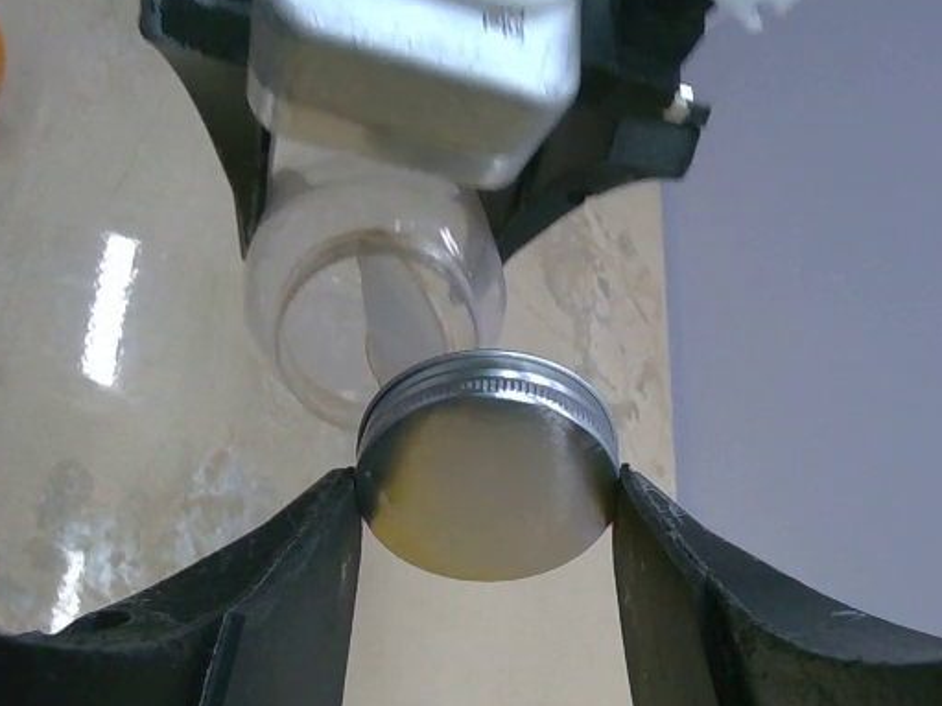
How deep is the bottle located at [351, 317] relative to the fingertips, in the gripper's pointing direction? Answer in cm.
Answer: ~4.3 cm.
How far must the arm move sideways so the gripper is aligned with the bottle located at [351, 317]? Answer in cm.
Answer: Left: 3.3 cm.
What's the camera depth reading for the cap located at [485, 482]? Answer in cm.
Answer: ~14.2 cm.
